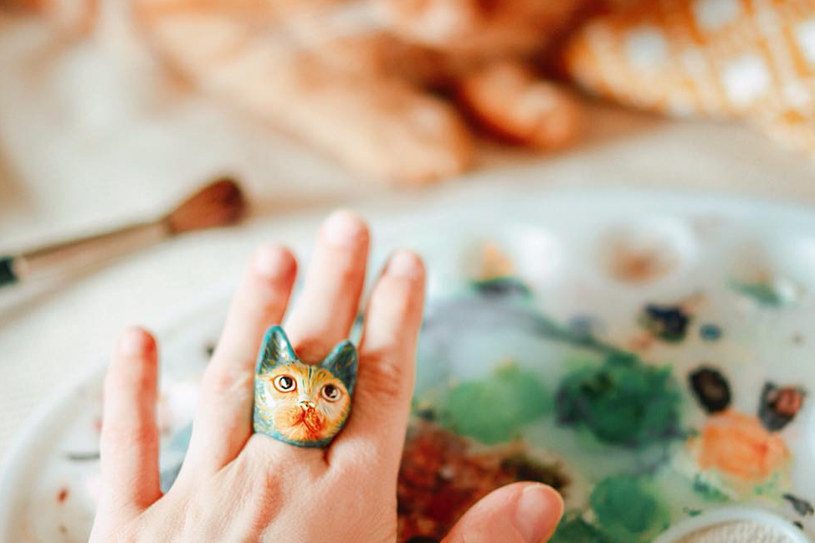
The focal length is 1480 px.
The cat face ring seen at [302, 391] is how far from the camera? 393 mm
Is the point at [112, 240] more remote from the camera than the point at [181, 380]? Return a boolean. True
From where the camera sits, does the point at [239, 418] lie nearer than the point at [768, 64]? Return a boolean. True
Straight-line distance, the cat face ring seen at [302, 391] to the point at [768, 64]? 254 mm
